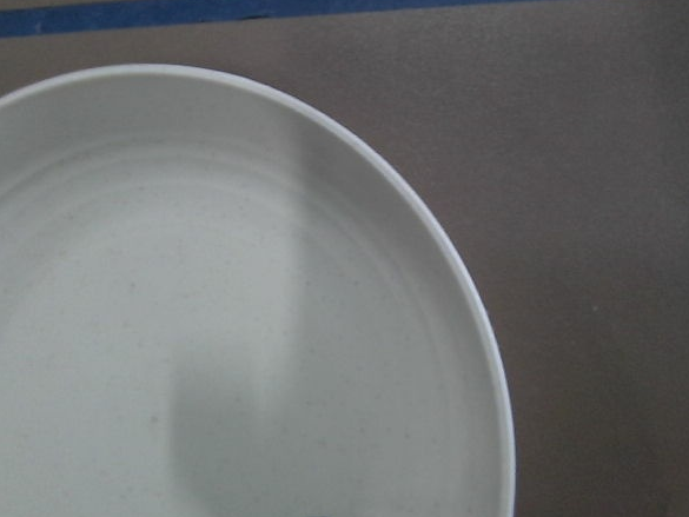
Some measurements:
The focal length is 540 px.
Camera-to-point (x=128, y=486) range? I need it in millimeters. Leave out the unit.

167

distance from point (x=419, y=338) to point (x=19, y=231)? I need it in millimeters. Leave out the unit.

131

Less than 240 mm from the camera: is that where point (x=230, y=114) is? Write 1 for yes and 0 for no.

1

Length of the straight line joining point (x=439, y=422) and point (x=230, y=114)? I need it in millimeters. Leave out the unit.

104

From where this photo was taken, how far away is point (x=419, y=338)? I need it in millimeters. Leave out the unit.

152

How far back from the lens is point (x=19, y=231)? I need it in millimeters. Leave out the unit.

176

